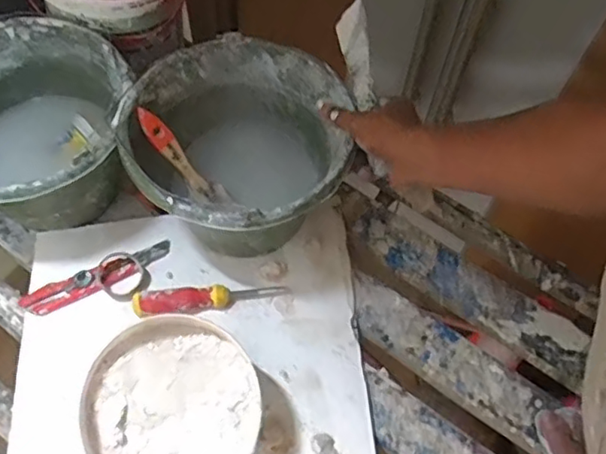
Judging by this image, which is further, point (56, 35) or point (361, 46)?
point (56, 35)

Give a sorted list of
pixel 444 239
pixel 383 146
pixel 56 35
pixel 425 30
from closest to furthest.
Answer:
pixel 383 146, pixel 56 35, pixel 444 239, pixel 425 30

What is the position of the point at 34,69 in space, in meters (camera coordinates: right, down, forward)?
(-0.331, -0.194, 0.728)

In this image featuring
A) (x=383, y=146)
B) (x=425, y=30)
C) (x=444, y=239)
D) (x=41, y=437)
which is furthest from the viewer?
(x=425, y=30)

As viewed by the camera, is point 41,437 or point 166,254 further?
point 166,254

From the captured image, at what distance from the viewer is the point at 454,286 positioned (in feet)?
2.411

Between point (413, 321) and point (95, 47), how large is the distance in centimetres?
49.5

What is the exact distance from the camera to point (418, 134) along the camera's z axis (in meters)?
0.546

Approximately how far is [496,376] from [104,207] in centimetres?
52.4

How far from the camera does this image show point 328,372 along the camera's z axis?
2.200 feet

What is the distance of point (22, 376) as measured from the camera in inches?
25.67

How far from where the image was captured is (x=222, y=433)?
583mm

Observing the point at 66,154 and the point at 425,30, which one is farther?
the point at 425,30

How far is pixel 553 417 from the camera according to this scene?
2.127 feet

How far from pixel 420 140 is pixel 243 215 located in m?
0.180

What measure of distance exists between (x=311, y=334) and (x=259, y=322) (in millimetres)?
63

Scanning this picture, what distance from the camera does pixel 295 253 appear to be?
0.735m

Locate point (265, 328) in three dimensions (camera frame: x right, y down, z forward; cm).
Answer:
(-4.4, 11.8, 69.0)

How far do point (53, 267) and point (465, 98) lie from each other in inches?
44.87

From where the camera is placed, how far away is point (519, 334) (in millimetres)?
713

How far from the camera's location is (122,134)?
0.609 m

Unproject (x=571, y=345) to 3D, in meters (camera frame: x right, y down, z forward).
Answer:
(0.322, 0.142, 0.707)

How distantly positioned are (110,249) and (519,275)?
517 mm
